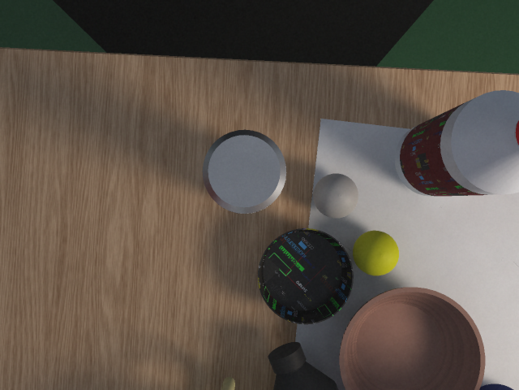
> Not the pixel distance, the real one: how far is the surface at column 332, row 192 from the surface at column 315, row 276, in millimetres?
about 84 millimetres
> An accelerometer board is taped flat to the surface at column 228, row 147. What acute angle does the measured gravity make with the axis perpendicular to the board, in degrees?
about 0 deg
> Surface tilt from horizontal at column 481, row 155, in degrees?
about 57 deg
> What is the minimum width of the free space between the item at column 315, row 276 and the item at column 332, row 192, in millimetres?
about 15 millimetres
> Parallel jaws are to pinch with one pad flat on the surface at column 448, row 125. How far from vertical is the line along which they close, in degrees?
about 90 deg
